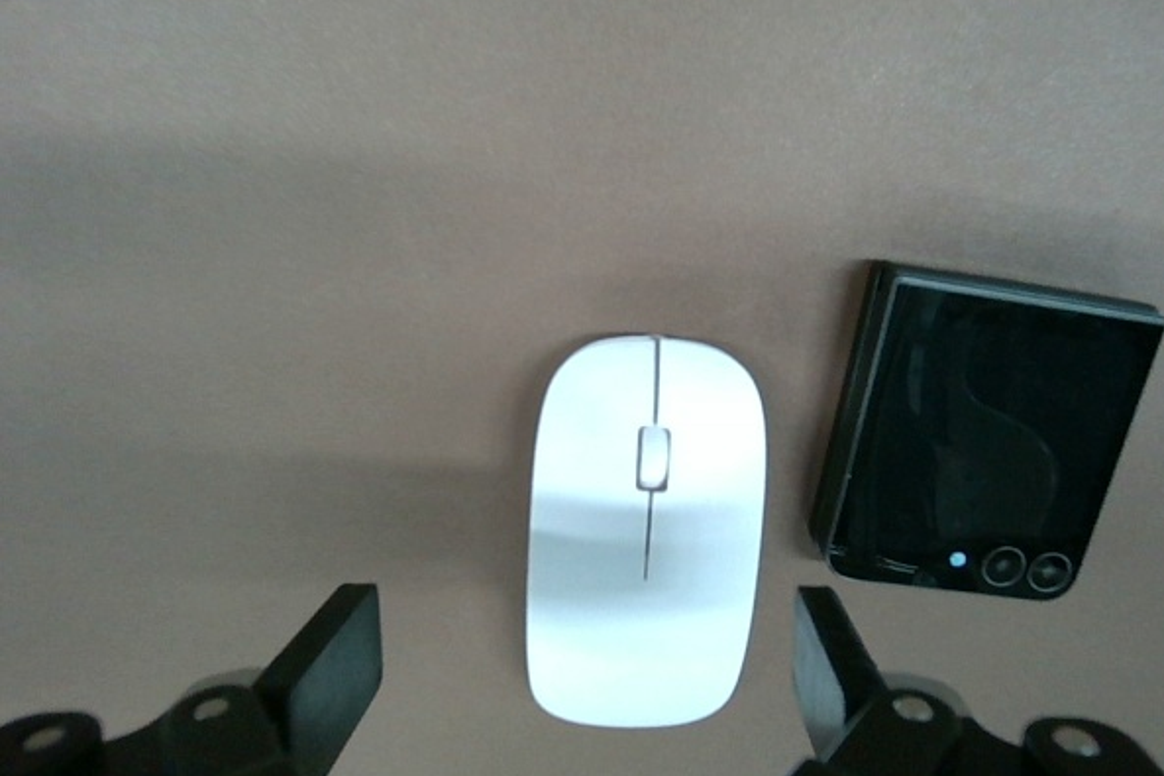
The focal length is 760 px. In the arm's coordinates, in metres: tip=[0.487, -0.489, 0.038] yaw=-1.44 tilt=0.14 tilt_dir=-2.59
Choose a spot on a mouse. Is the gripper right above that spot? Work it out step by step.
Mouse: at (652, 437)
Spot straight below the gripper: (586, 584)
Offset right in the picture ~ 0.017 m
Offset up in the picture ~ 0.037 m
Picture right, in the arm's axes = (cos(yaw), sin(yaw)) = (cos(-1.44), sin(-1.44)) = (0.130, -0.991)
Picture up, in the arm's axes = (-sin(yaw), cos(yaw)) = (0.991, 0.130)
Move = offset right * picture right + offset up * picture up = 0.017 * (0.130, -0.991) + 0.037 * (0.991, 0.130) = (0.039, -0.012) m
Target = tip + move = (0.487, -0.489) + (0.039, -0.012) = (0.526, -0.501) m
Length of the move = sqrt(0.039**2 + (-0.012)**2) = 0.041 m
Lined up (within 0.02 m)? 0.041 >= 0.02, so no
